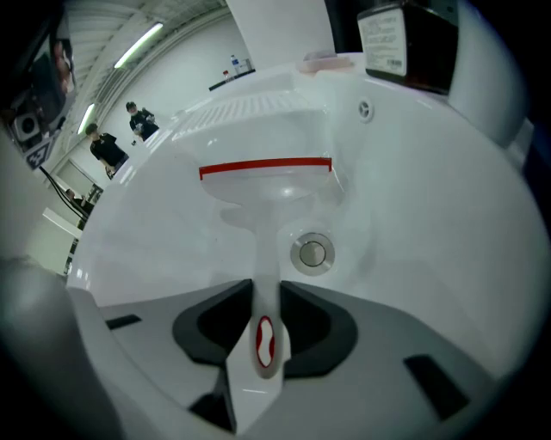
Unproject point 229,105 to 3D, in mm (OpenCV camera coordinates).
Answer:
(-95, -267, 241)

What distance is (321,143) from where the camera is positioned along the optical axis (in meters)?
0.205

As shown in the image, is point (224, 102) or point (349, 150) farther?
point (224, 102)

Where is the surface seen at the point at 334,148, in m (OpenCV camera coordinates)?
(0.103, -0.114, 0.181)

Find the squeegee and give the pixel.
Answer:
(267, 186)

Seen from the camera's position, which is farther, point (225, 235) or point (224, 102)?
point (224, 102)

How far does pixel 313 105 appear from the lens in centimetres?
17.4

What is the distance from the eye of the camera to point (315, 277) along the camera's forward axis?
6.29 inches

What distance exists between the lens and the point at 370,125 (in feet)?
0.316

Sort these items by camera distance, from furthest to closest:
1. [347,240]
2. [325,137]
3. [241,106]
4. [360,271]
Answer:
[241,106] → [325,137] → [347,240] → [360,271]

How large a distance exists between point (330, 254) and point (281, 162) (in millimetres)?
136

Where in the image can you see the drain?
(311, 253)

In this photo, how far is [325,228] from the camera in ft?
0.590

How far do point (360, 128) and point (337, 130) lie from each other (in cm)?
5.0

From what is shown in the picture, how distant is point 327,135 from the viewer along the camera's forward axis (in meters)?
0.187

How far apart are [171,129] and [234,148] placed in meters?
0.165

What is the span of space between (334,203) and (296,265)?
108 mm

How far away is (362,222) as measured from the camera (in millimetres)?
156

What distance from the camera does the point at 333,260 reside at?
0.532 ft
